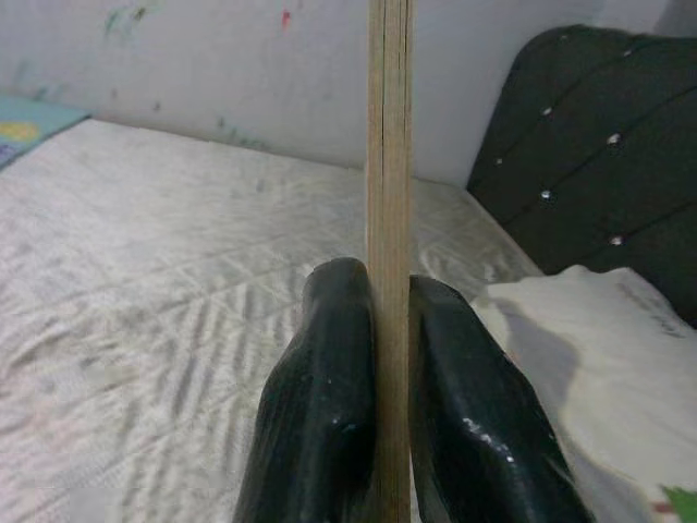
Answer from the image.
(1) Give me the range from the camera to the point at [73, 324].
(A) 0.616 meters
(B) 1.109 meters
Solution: (A)
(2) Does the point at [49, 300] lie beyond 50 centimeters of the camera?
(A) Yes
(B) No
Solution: (A)
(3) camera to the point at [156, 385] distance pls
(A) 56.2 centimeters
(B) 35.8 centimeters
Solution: (A)
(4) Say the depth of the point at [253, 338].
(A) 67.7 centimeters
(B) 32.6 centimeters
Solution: (A)
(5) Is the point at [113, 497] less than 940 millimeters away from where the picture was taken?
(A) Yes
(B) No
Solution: (A)
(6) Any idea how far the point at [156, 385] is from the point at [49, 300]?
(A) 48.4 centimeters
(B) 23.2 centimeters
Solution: (B)
